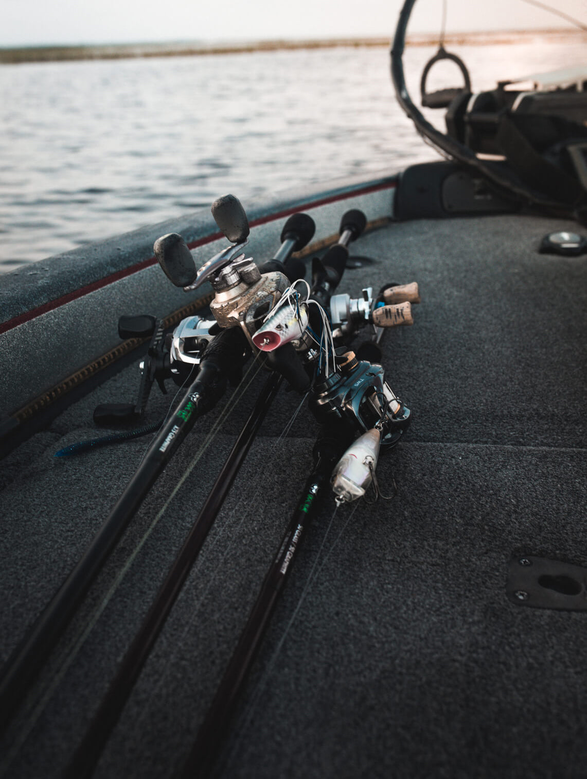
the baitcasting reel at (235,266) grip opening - 0.106m
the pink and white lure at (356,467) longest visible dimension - 0.062m
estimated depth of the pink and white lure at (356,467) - 0.567m
